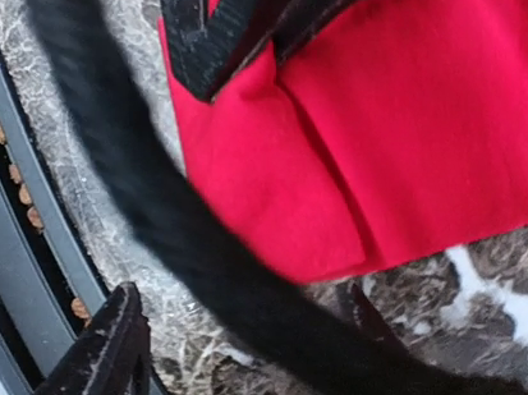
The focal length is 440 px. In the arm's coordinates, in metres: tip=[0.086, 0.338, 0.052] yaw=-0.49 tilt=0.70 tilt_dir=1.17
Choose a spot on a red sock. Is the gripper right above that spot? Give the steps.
Red sock: at (451, 114)
Spot straight below the gripper: (250, 270)
Offset right in the image ≈ 0.059 m
Offset up in the image ≈ 0.045 m
Image right, in the arm's axes = (cos(yaw), sin(yaw)) = (cos(-0.49), sin(-0.49)) = (0.882, -0.471)
Image up, in the arm's axes = (-sin(yaw), cos(yaw)) = (0.471, 0.882)
Move = offset right × image right + offset up × image up = 0.059 × (0.882, -0.471) + 0.045 × (0.471, 0.882) = (0.073, 0.012) m
Target = tip + move = (0.086, 0.338) + (0.073, 0.012) = (0.159, 0.350) m
Length of the move = √(0.073² + 0.012²) = 0.074 m
Lined up (within 0.02 m)? 0.074 ≥ 0.02, so no
